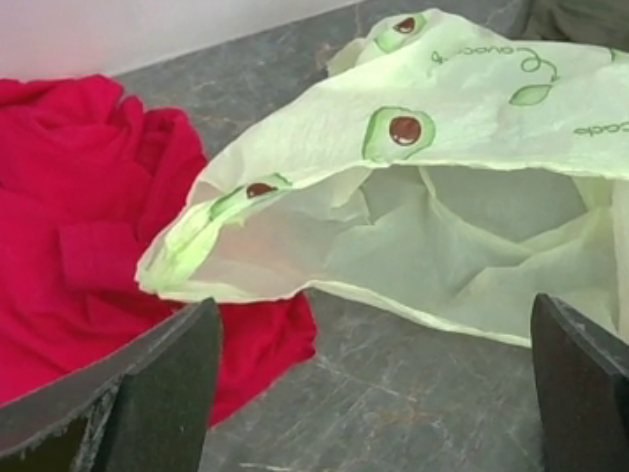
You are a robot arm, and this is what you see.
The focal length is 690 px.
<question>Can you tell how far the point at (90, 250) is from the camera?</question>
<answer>About 53.8 cm from the camera.</answer>
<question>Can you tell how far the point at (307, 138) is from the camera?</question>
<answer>About 45.1 cm from the camera.</answer>
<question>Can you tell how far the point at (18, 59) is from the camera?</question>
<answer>About 59.6 cm from the camera.</answer>
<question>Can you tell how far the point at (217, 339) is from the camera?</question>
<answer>About 14.7 cm from the camera.</answer>
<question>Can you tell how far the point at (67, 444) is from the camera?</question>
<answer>About 8.0 cm from the camera.</answer>
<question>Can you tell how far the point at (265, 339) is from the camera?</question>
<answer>About 52.7 cm from the camera.</answer>
